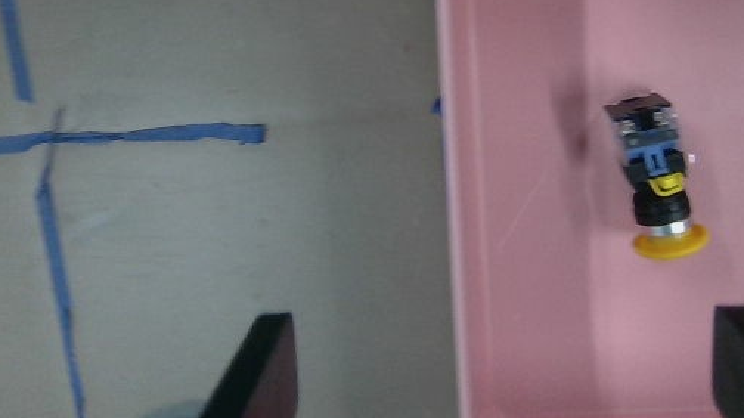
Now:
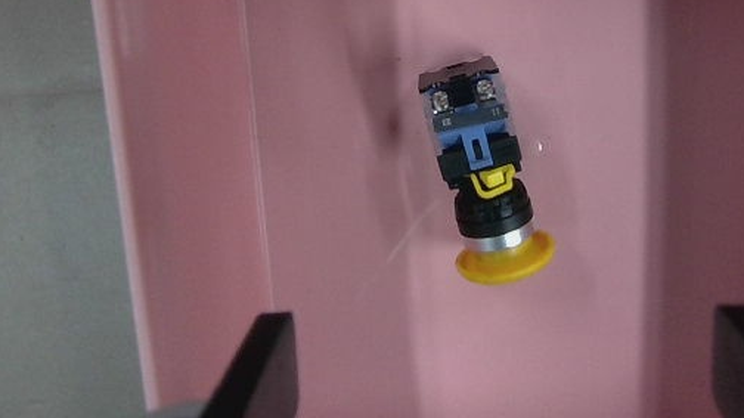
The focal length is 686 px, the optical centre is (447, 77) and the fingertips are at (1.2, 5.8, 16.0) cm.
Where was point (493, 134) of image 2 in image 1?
[666, 150]
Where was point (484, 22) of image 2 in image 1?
[652, 68]
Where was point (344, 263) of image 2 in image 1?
[542, 246]
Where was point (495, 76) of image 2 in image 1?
[667, 108]
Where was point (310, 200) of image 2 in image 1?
[518, 199]
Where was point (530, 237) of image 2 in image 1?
[691, 227]
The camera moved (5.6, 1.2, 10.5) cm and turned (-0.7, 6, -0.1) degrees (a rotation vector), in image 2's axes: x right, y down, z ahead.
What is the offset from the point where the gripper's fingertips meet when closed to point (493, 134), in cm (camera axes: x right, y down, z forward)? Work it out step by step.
In image 1: (666, 150)
Lens distortion: small
Corrected for the turn = (666, 150) rotated by (0.7, -6, 0.1) degrees = (589, 140)
Shift in x = 589 - 493 = 96 px
Pixels from centre = 589 - 447 = 142 px
Depth = (focal length × move right - pixels from centre × move ahead) / shift = (686 × 5.6 - 142 × 10.5) / 96 = (3841.6 - 1491) / 96 = 2350.6 / 96 = 24.5 cm
Right of the camera = (x - centre x) × depth / focal length = (493 - 447) × 24.5 / 686 = 1.6 cm
Down from the camera = (y - centre y) × depth / focal length = (134 - 77) × 24.5 / 686 = 2.0 cm
Offset = (right, down, depth) - fingertips = (1.6, 2.0, 24.5) - (1.2, 5.8, 16.0) = (0.4, -3.8, 8.5) cm
Between the fingers? no
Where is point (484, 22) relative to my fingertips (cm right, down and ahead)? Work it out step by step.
In image 1: (652, 68)
Lens distortion: small
Corrected for the turn = (652, 68) rotated by (0.7, -6, 0.1) degrees = (576, 60)
Shift in x = 576 - 484 = 92 px
Pixels from centre = 576 - 447 = 129 px
Depth = (focal length × move right - pixels from centre × move ahead) / shift = (686 × 5.6 - 129 × 10.5) / 92 = (3841.6 - 1354.5) / 92 = 2487.1 / 92 = 27.0 cm
Right of the camera = (x - centre x) × depth / focal length = (484 - 447) × 27.0 / 686 = 1.5 cm
Down from the camera = (y - centre y) × depth / focal length = (22 - 77) × 27.0 / 686 = -2.2 cm
Offset = (right, down, depth) - fingertips = (1.5, -2.2, 27.0) - (1.2, 5.8, 16.0) = (0.3, -8.0, 11.0) cm
Between the fingers? no
